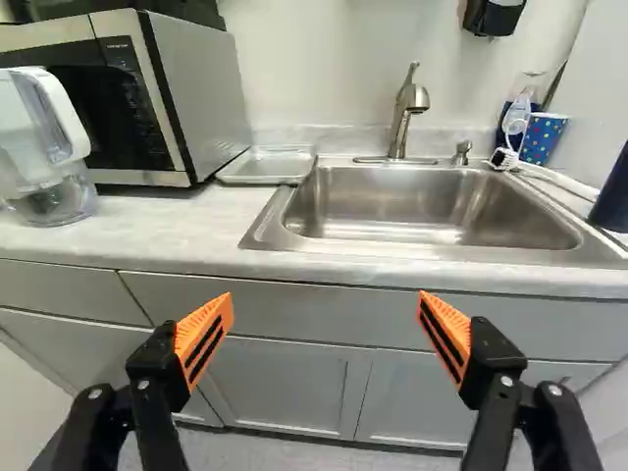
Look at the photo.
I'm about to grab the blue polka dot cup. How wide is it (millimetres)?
79 mm.
